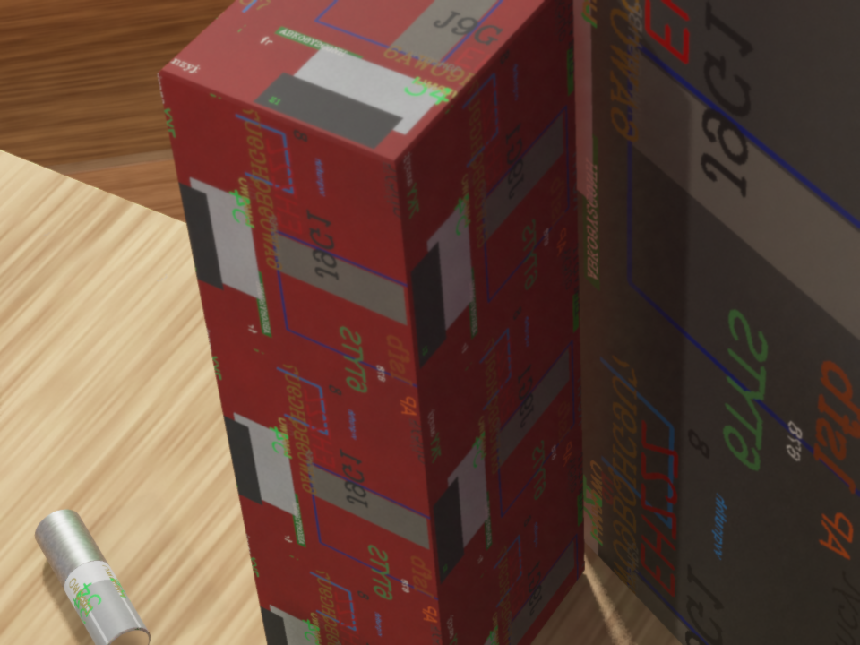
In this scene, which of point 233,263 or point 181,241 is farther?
point 181,241

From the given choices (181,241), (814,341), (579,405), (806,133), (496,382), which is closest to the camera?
(806,133)

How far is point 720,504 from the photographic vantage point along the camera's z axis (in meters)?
0.561

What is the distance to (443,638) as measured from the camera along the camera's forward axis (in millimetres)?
567

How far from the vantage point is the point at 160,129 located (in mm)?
1769

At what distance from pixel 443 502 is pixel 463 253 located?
2.79 inches

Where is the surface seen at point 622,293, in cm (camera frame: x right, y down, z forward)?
(4.7, -0.7, 55.5)

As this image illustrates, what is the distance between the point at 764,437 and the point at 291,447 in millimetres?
113

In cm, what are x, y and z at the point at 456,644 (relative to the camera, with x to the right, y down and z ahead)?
(0.7, 8.2, 57.6)

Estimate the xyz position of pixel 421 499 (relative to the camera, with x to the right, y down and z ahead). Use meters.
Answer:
(-0.002, 0.041, 0.529)

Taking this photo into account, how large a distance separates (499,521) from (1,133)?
1.274 m

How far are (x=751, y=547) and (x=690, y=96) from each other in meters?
0.130

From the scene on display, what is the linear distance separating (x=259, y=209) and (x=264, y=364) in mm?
53

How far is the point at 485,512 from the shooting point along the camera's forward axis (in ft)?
1.839

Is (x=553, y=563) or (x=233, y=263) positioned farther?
(x=553, y=563)

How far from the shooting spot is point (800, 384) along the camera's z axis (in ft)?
1.638

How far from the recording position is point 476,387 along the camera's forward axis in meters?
0.527

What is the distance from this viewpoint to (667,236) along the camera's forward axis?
52.1 cm

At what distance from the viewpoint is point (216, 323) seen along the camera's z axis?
0.529 meters

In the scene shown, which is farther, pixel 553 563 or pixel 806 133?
pixel 553 563

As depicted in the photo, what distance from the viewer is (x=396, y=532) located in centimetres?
54.5

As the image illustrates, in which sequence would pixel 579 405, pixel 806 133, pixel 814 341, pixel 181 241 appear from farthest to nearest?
pixel 181 241 → pixel 579 405 → pixel 814 341 → pixel 806 133

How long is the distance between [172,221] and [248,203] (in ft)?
0.880
